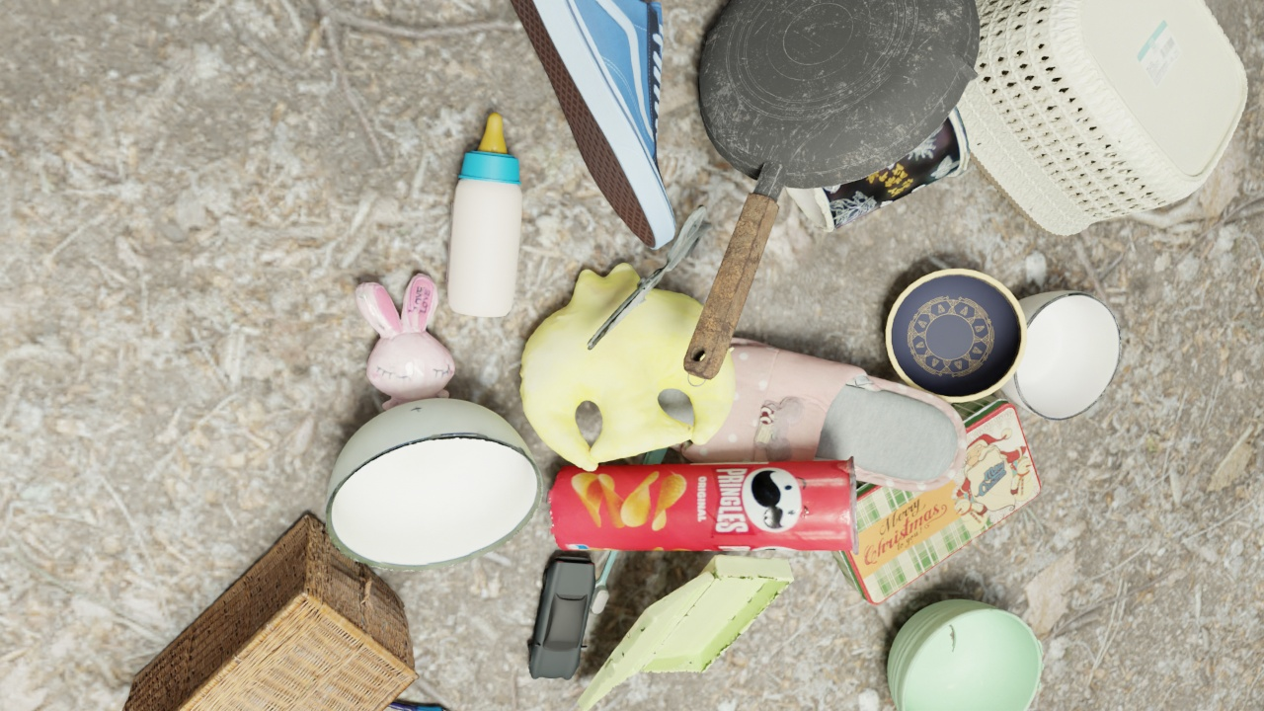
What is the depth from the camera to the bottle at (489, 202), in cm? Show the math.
Opposite edges: (495, 112), (478, 316)
True size across the view ~ 15.0 cm
Size in pixels = sqrt((495 - 478)**2 + (316 - 112)**2) = 205 px
Focal length ~ 910 px
Distance = focal length * true size / size in pixels = 910 * 15.0 / 205 = 66.6 cm
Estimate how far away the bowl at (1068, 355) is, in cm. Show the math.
Opposite edges: (1059, 291), (1059, 420)
True size across the view ~ 11.8 cm
Size in pixels = 420 - 291 = 129 px
Distance = focal length * true size / size in pixels = 910 * 11.8 / 129 = 83.2 cm
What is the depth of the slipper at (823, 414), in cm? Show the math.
Opposite edges: (687, 445), (950, 480)
True size across the view ~ 21.7 cm
Size in pixels = sqrt((950 - 687)**2 + (480 - 445)**2) = 265 px
Distance = focal length * true size / size in pixels = 910 * 21.7 / 265 = 74.5 cm
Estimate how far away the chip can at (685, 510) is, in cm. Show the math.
Opposite edges: (550, 504), (854, 504)
True size across the view ~ 23.5 cm
Size in pixels = 854 - 550 = 304 px
Distance = focal length * true size / size in pixels = 910 * 23.5 / 304 = 70.3 cm
